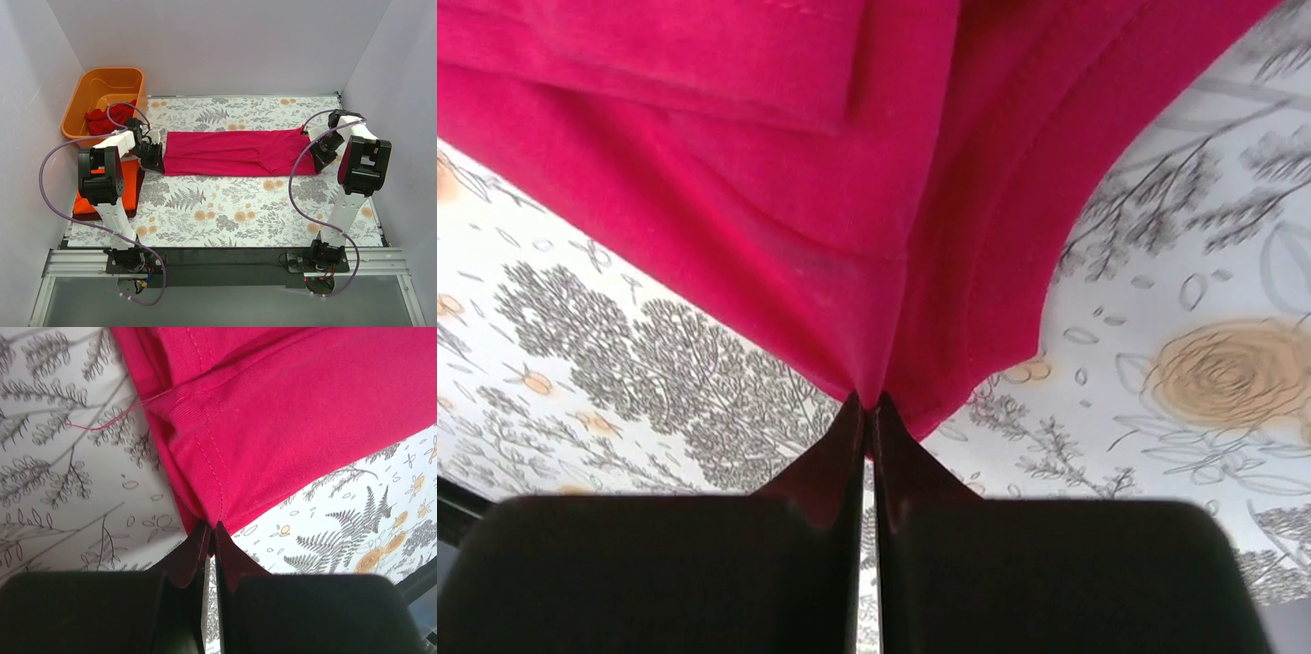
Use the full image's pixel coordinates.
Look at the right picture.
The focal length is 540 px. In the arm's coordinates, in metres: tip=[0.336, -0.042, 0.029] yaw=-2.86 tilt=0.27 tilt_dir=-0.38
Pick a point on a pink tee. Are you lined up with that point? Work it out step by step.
Pink tee: pixel (779, 205)
Where the gripper would land: (883, 358)
Error right in the picture ≈ -0.023 m
Error up in the picture ≈ 0.054 m
Picture right, in the arm's axes = (cos(yaw), sin(yaw)) = (cos(-2.86), sin(-2.86)) = (-0.961, -0.278)
Picture up, in the arm's axes = (-sin(yaw), cos(yaw)) = (0.278, -0.961)
Move = error right * picture right + error up * picture up = -0.023 * (-0.961, -0.278) + 0.054 * (0.278, -0.961) = (0.037, -0.045) m
Target = tip + move = (0.336, -0.042) + (0.037, -0.045) = (0.373, -0.087) m
Distance to move = sqrt(0.037^2 + (-0.045)^2) = 0.058 m
Lined up (within 0.02 m)? 0.058 >= 0.02, so no
